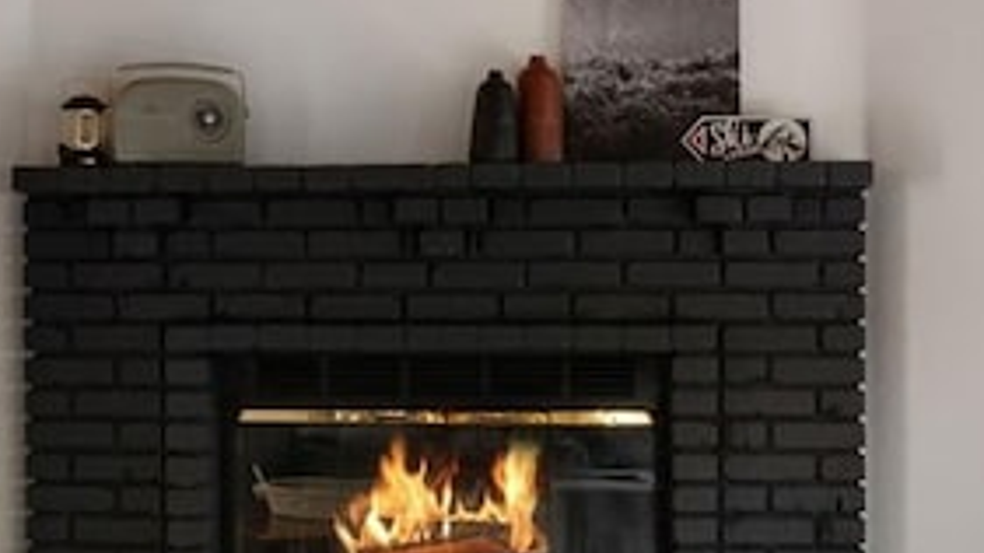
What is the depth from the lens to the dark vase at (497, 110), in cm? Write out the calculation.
Edges: (494, 68), (494, 164)
True size parallel to the image plane: about 19.7 cm
Size in the image = 164 - 68 = 96 px
Focal length: about 2030 px
Depth = focal length * true size / size in the image = 2030 * 19.7 / 96 = 416.6 cm
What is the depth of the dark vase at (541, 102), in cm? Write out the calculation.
Edges: (541, 54), (541, 163)
True size parallel to the image plane: about 22.5 cm
Size in the image = 163 - 54 = 109 px
Depth = focal length * true size / size in the image = 2030 * 22.5 / 109 = 419.0 cm
